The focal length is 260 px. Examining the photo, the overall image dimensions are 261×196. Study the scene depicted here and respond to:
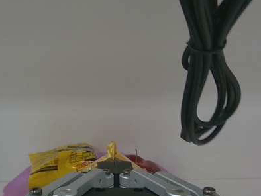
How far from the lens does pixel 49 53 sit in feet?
1.228

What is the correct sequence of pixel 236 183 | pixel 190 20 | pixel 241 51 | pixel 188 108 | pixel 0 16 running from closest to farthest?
1. pixel 190 20
2. pixel 188 108
3. pixel 0 16
4. pixel 241 51
5. pixel 236 183

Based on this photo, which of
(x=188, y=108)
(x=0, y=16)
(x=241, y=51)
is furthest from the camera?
(x=241, y=51)

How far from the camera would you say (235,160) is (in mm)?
430

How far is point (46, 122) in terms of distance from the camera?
1.304 ft

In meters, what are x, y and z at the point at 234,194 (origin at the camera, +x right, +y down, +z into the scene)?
(0.153, 0.143, 0.397)

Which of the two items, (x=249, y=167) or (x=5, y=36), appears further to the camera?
(x=249, y=167)

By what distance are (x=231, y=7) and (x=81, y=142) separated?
331 millimetres

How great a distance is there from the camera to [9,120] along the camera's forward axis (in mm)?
393

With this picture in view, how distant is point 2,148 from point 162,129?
261 millimetres

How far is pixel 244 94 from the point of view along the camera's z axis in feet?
1.335

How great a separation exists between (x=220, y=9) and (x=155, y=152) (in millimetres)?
321

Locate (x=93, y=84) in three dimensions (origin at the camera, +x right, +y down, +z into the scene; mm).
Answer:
(-56, -19, 389)

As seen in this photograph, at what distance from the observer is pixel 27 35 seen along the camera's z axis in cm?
36.6

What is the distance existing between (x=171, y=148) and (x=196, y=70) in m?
0.295

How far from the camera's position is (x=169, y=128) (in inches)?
16.21

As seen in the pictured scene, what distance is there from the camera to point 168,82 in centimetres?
39.6

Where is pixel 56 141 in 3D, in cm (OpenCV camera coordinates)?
(-11.9, 7.0, 40.5)

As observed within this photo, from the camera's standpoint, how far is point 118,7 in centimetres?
36.6

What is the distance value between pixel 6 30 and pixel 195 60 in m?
0.319

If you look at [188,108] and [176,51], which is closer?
[188,108]

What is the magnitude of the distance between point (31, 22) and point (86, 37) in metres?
0.082

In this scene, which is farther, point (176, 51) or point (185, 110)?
point (176, 51)
